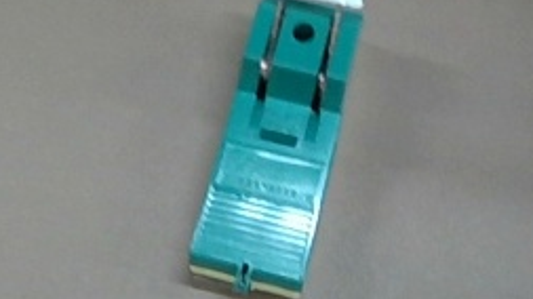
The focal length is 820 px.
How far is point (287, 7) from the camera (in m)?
0.320
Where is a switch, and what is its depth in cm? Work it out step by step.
Position in the image: (283, 112)
Opposite edges: (233, 99), (339, 125)
Apparent size = sqrt((339 - 233)^2 + (125 - 99)^2) = 109 px
Real size: about 4.3 cm
Distance from the camera = focal length * real size / apparent size = 820 * 4.3 / 109 = 32.3 cm
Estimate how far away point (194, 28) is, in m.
0.368
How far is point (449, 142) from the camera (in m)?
0.347
